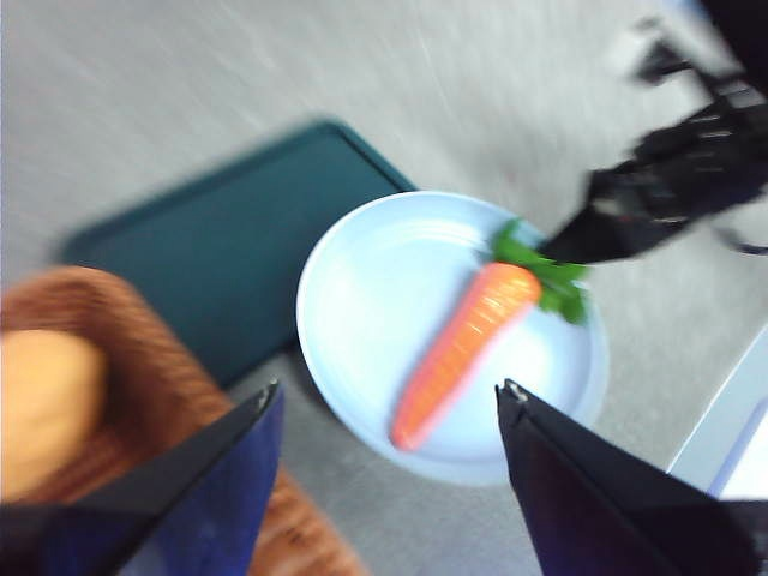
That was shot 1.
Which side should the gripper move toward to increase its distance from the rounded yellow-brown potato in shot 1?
right
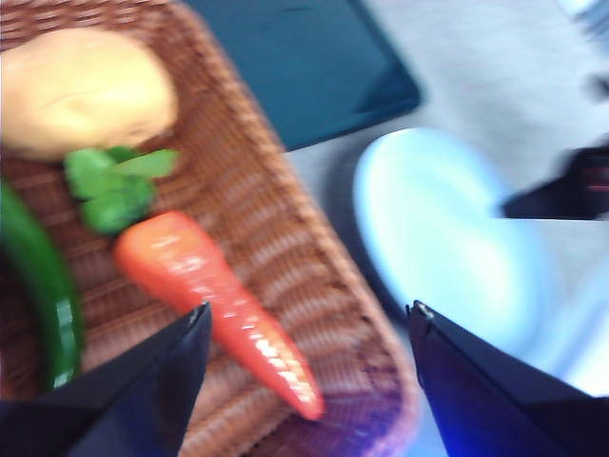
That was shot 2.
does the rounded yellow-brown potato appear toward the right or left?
left
